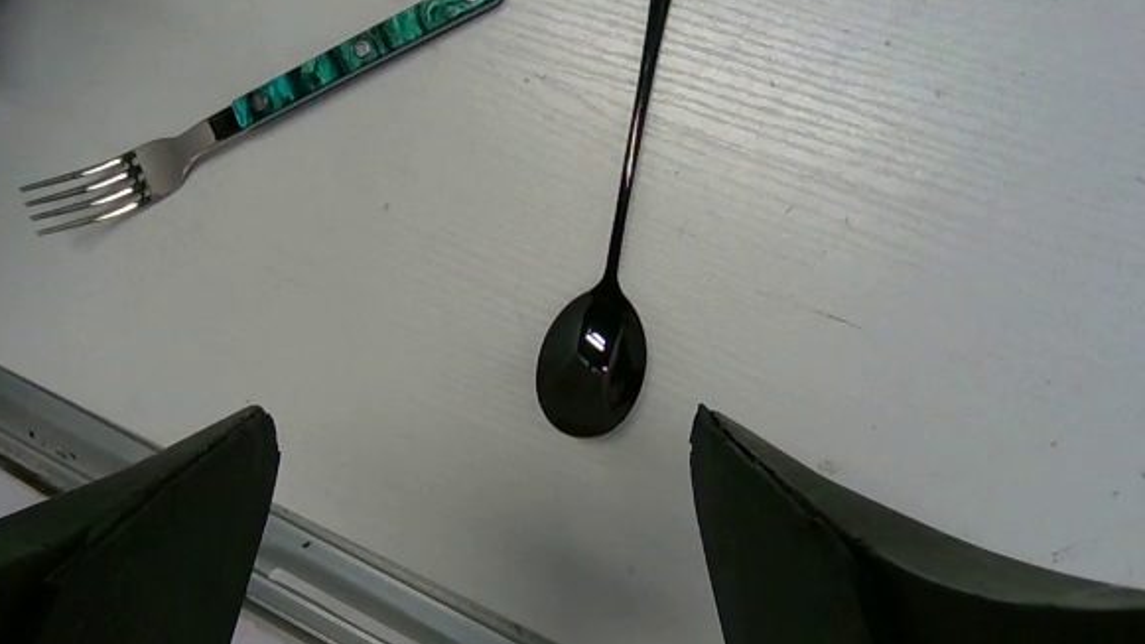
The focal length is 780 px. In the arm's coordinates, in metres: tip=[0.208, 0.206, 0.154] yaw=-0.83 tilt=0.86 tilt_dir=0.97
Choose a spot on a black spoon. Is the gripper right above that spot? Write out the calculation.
Black spoon: at (590, 367)
Going straight down, the gripper lands at: (583, 369)
Error right in the image ≈ 0.003 m
Error up in the image ≈ 0.002 m
Image right, in the arm's axes = (cos(yaw), sin(yaw)) = (cos(-0.83), sin(-0.83)) = (0.675, -0.738)
Image up, in the arm's axes = (-sin(yaw), cos(yaw)) = (0.738, 0.675)
Move = error right × image right + error up × image up = 0.003 × (0.675, -0.738) + 0.002 × (0.738, 0.675) = (0.004, -0.001) m
Target = tip + move = (0.208, 0.206) + (0.004, -0.001) = (0.212, 0.205) m
Length of the move = √(0.004² + (-0.001)²) = 0.004 m
Lined up (within 0.02 m)? 0.004 < 0.02, so yes
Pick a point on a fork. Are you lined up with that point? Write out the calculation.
Fork: at (123, 186)
Going straight down, the gripper lands at: (583, 369)
Error right in the image ≈ -0.201 m
Error up in the image ≈ 0.070 m
Image right, in the arm's axes = (cos(yaw), sin(yaw)) = (cos(-0.83), sin(-0.83)) = (0.675, -0.738)
Image up, in the arm's axes = (-sin(yaw), cos(yaw)) = (0.738, 0.675)
Move = error right × image right + error up × image up = -0.201 × (0.675, -0.738) + 0.070 × (0.738, 0.675) = (-0.084, 0.196) m
Target = tip + move = (0.208, 0.206) + (-0.084, 0.196) = (0.124, 0.402) m
Length of the move = √((-0.084)² + 0.196²) = 0.213 m
Lined up (within 0.02 m)? 0.213 ≥ 0.02, so no
